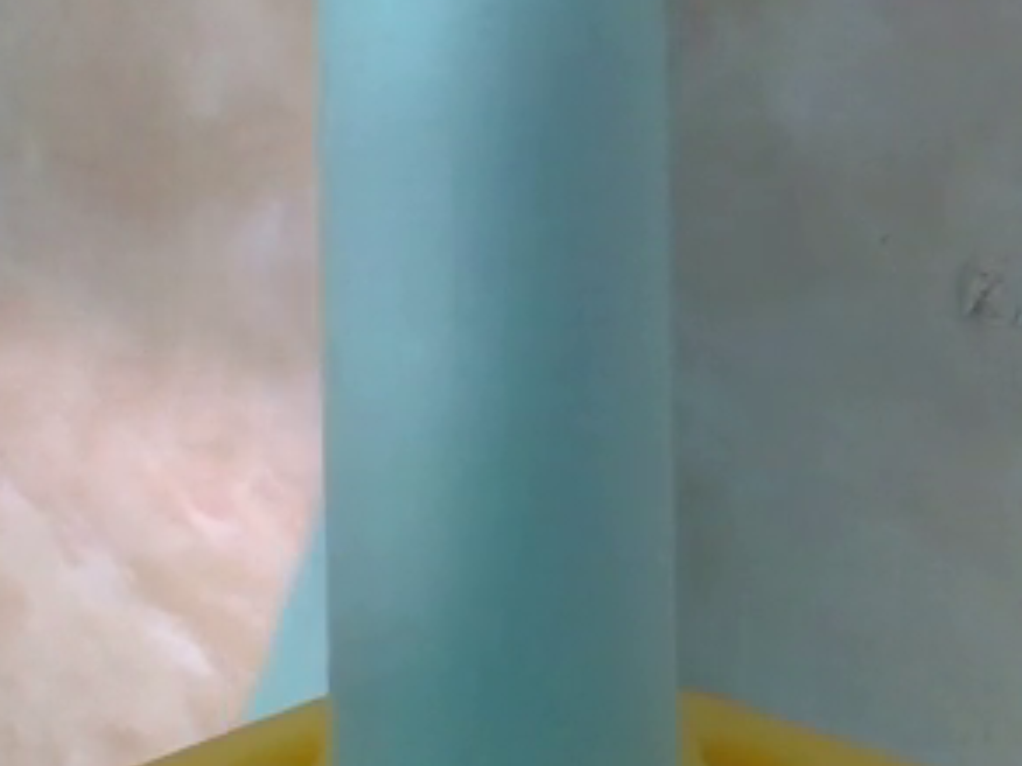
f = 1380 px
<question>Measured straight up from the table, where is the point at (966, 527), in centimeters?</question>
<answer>0.0 cm.</answer>
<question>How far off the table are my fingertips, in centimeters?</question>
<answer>7.9 cm.</answer>
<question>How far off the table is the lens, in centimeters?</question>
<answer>15.6 cm.</answer>
